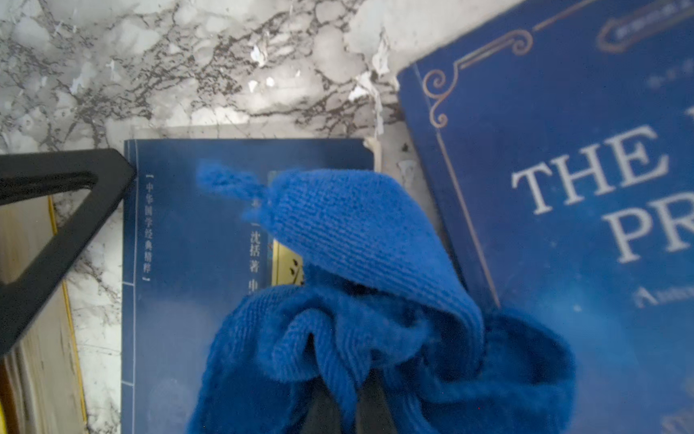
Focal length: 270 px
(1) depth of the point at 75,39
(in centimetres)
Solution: 14.6 cm
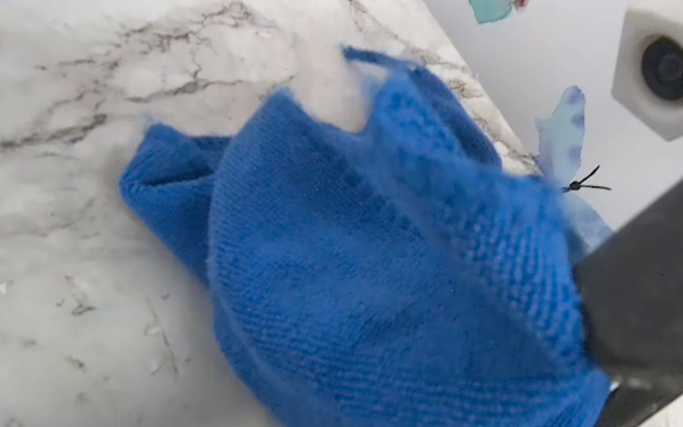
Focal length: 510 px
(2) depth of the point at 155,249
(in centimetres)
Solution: 15.5 cm
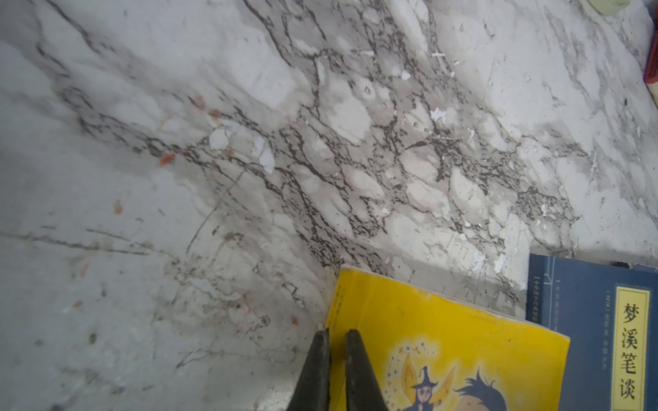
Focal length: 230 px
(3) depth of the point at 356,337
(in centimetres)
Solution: 8.9 cm
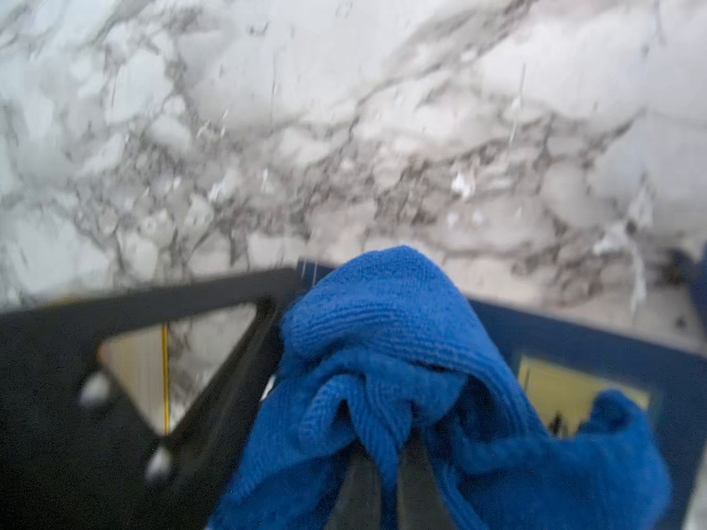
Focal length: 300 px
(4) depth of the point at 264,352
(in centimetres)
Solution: 9.6 cm
